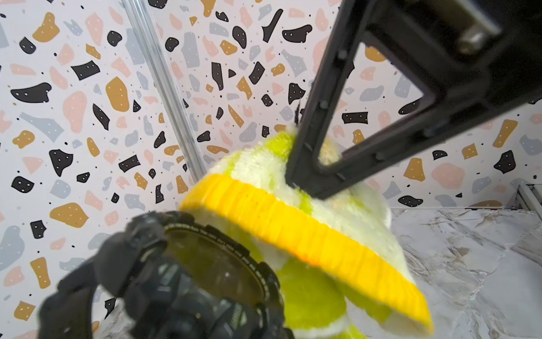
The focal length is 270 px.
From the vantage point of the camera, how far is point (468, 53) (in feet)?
0.271

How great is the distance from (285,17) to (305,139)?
0.529m

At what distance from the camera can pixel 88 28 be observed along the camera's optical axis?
52.7 centimetres

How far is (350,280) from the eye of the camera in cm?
8.7

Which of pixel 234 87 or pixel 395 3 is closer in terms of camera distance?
pixel 395 3

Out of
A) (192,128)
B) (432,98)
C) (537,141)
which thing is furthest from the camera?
(192,128)

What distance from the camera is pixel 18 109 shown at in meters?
0.414

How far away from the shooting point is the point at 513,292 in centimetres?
37.0

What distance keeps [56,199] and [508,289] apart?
2.346ft

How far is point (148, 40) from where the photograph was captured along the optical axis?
630 mm

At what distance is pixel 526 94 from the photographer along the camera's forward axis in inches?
3.08

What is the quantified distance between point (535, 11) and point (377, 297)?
0.083 meters

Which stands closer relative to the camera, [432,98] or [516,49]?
[516,49]

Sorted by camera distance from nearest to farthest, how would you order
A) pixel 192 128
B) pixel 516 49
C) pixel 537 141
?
pixel 516 49, pixel 537 141, pixel 192 128

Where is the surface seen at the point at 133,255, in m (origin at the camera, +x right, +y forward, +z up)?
(-0.032, 0.060, -0.019)

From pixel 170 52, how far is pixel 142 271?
0.693 meters

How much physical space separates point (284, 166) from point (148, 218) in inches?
2.05

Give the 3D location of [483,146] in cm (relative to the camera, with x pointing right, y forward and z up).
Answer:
(40.5, 54.1, 3.8)

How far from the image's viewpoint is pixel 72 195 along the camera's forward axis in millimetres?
475

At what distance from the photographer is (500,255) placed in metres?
0.423

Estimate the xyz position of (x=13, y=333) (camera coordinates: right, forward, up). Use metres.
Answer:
(-0.399, 0.378, -0.237)

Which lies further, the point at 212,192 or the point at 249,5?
the point at 249,5

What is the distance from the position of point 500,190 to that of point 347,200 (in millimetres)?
626
